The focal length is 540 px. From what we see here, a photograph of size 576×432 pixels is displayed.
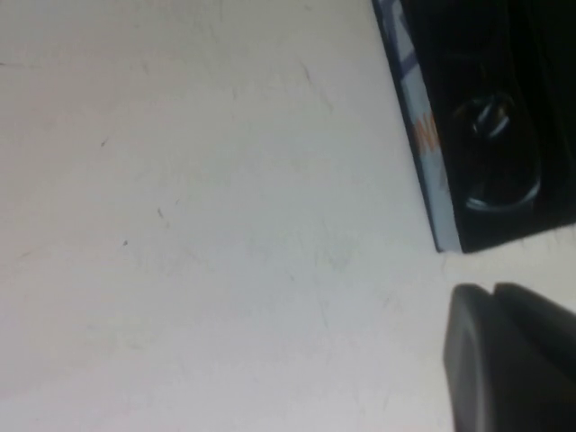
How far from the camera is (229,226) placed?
0.29 m

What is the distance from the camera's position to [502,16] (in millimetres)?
266

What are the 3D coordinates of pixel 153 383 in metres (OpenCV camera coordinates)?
(-0.068, 0.087, 0.293)

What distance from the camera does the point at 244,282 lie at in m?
0.30

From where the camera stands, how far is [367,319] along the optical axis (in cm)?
30.2

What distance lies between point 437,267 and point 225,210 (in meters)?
0.12

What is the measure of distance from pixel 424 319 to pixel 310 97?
139 mm

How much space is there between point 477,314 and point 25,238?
9.89 inches

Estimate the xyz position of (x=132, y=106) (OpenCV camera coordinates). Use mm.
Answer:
(-78, -61, 288)

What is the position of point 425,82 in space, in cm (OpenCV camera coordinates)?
(7.1, -6.8, 26.5)

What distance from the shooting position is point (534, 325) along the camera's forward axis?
0.10 meters

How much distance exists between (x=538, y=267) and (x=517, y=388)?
0.846ft

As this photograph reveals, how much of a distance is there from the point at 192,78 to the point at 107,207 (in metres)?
0.08

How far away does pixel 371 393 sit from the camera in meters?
0.30

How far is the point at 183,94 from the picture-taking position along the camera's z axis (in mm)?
291

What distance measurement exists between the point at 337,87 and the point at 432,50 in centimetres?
5.4

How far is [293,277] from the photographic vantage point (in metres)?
0.30

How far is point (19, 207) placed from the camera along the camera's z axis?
0.28 metres
